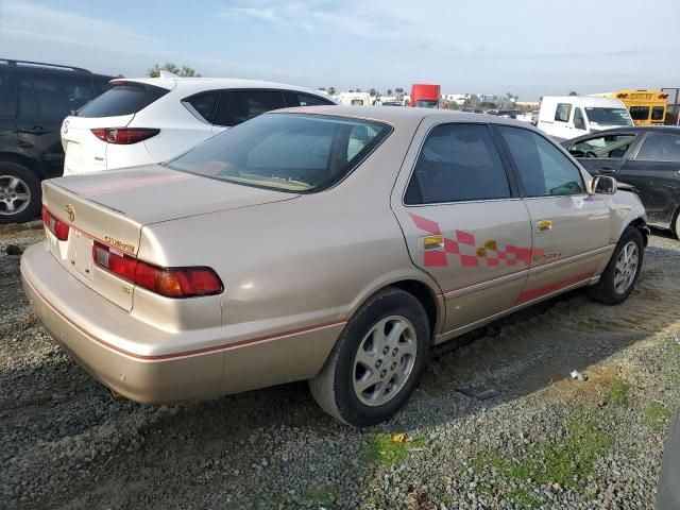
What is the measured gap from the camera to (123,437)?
8.82 ft

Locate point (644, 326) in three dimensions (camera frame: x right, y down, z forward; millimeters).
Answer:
(2359, 556, 4527)

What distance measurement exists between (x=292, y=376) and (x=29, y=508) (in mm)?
1125

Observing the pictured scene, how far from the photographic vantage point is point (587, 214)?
4.15 metres

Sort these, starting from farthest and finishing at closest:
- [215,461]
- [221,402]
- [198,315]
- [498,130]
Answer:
[498,130], [221,402], [215,461], [198,315]

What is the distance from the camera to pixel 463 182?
10.9ft

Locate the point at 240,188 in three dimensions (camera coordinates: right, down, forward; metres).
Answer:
(-0.46, -0.31, 2.73)

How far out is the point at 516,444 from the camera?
2832mm

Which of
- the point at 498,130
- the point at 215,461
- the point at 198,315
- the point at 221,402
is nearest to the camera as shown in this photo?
the point at 198,315

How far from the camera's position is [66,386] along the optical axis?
3.10m

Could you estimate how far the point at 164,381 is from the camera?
217 cm

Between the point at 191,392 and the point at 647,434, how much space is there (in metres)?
2.31

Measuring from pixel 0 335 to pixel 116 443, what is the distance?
5.06 ft

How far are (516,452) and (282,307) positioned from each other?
1.36 meters

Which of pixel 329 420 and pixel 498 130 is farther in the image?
pixel 498 130

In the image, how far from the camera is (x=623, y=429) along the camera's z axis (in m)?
3.04

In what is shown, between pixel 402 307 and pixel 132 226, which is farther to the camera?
pixel 402 307

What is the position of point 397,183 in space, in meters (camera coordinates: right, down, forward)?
(0.29, -0.35, 2.89)

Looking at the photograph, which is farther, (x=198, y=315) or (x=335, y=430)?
(x=335, y=430)

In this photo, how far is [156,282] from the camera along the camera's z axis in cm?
218

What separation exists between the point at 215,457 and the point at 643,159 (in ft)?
23.9

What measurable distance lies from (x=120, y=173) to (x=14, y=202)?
4199 millimetres

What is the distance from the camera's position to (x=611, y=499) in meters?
2.50
